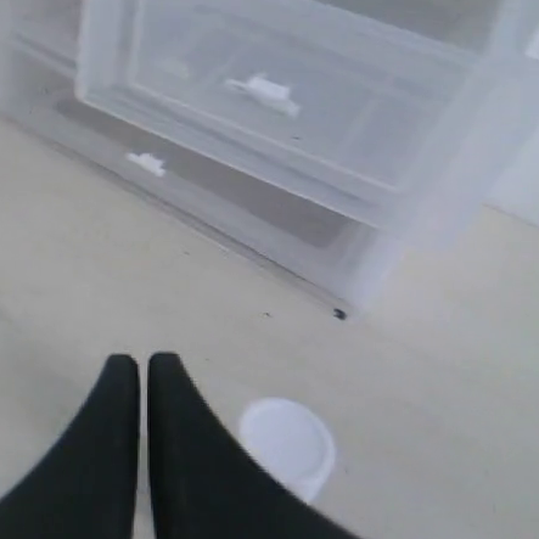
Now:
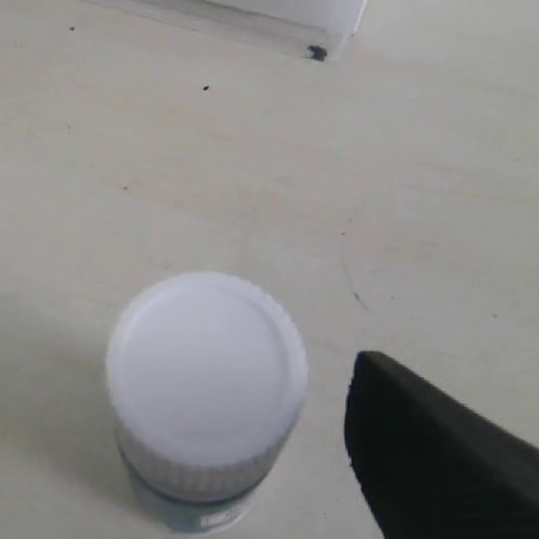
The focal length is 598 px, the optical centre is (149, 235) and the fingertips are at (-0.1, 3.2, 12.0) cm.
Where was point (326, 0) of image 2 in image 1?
[351, 284]
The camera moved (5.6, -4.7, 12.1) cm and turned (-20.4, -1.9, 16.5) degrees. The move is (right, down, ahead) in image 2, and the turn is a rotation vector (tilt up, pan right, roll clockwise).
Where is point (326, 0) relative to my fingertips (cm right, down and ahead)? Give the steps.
In image 1: (351, 284)
Lens distortion: small
With the camera's turn undone = (351, 284) rotated by (20.4, 1.9, -16.5) degrees = (359, 1)
Disparity in x = 359 − 326 = 33 px
Pixels from centre = 359 − 149 = 210 px
Depth = (focal length × move right − pixels from centre × move ahead) / disparity = (598 × 5.6 − 210 × 12.1) / 33 = (3348.8 − 2541) / 33 = 807.8 / 33 = 24.5 cm
Right of the camera = (x − centre x) × depth / focal length = (326 − 149) × 24.5 / 598 = 7.3 cm
Down from the camera = (y − centre y) × depth / focal length = (0 − 235) × 24.5 / 598 = -9.6 cm
From the fingertips = (right, down, depth) − fingertips = (7.3, -9.6, 24.5) − (-0.1, 3.2, 12.0) = (7.4, -12.8, 12.5) cm
Between the fingers? no
